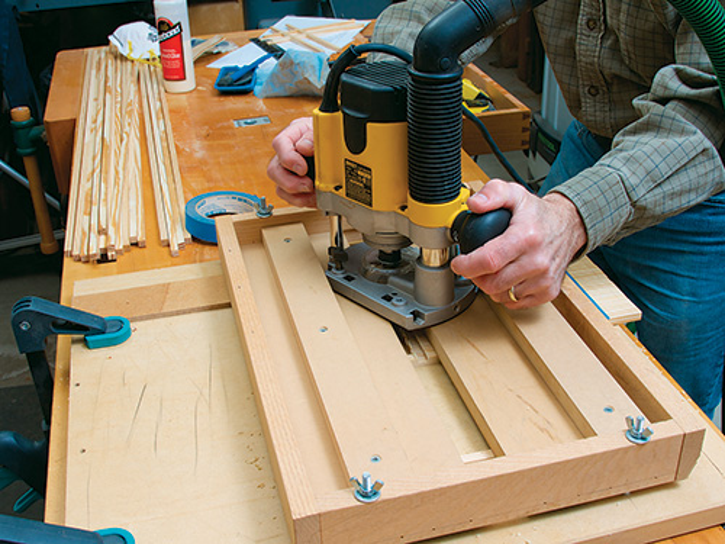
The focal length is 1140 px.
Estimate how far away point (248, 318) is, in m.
1.430
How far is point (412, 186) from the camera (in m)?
1.393
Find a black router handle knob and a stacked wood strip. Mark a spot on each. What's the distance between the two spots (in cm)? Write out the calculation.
Black router handle knob: at (479, 228), depth ~ 137.4 cm
Stacked wood strip: at (122, 161), depth ~ 196.3 cm
Gap across the image ~ 57.2 cm
Depth gap = 196.3 - 137.4 = 58.9 cm
Distance = sqrt(gap across the image**2 + depth gap**2) = sqrt(57.2**2 + 58.9**2) = 82.1 cm
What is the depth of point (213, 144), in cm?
207.9
